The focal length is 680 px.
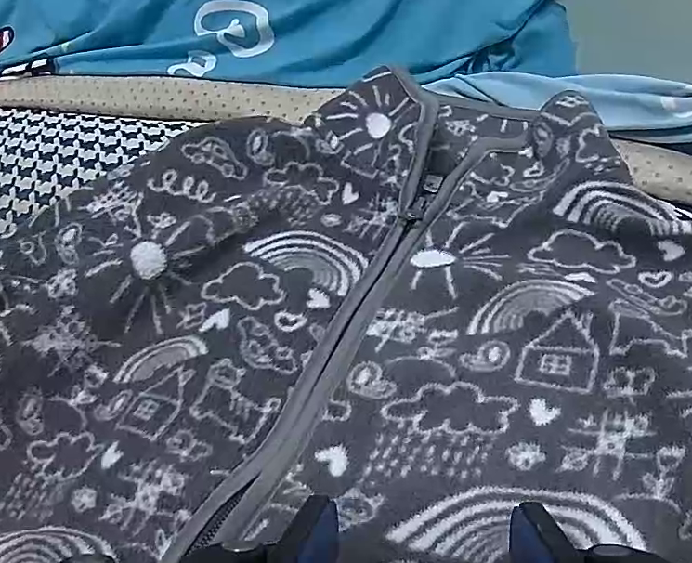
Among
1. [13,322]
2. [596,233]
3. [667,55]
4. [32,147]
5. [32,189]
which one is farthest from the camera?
[32,147]

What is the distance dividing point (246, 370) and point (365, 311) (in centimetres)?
5.6

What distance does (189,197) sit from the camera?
34.1 centimetres

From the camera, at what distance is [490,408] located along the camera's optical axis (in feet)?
0.817

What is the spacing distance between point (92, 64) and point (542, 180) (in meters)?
0.405

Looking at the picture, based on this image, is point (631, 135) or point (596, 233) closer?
point (596, 233)

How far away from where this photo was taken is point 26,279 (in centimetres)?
30.6

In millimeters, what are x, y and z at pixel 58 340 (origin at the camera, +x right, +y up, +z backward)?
(-120, -22, -271)

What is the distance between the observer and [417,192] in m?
0.344

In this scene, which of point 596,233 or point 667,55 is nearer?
point 596,233

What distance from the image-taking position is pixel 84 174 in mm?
450

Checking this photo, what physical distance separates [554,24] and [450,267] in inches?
7.62

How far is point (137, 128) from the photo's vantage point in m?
0.501

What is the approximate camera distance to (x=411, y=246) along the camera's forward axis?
323 mm

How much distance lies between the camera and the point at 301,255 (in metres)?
0.331

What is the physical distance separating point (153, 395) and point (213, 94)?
0.291 meters

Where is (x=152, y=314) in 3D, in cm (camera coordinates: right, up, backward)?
(-8.7, -1.4, -30.5)

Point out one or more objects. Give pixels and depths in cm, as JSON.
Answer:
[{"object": "dark grey fleece jacket", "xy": [511, 378], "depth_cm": 25.9}]
